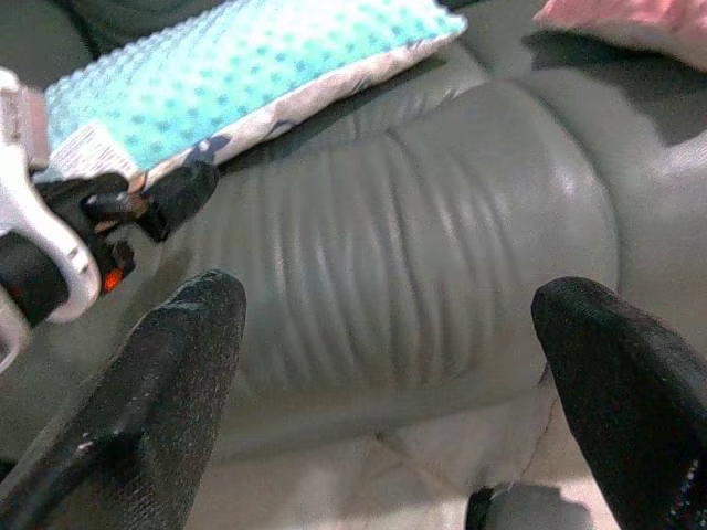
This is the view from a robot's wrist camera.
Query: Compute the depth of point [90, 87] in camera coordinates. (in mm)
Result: Maybe 421 mm.
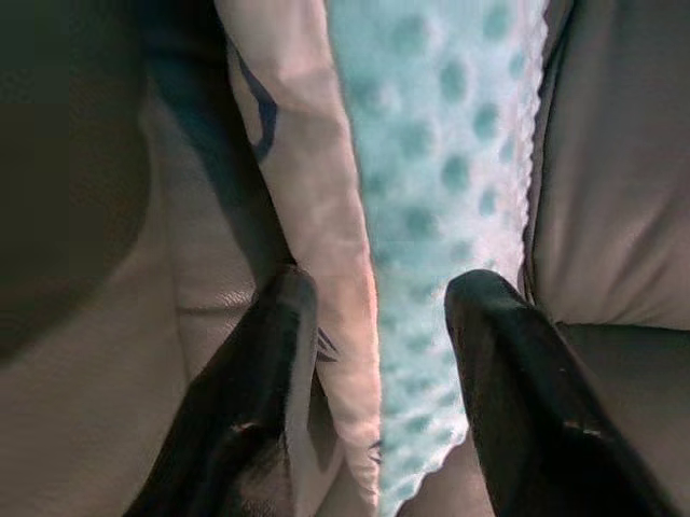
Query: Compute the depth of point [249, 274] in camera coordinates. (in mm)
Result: Maybe 160 mm.
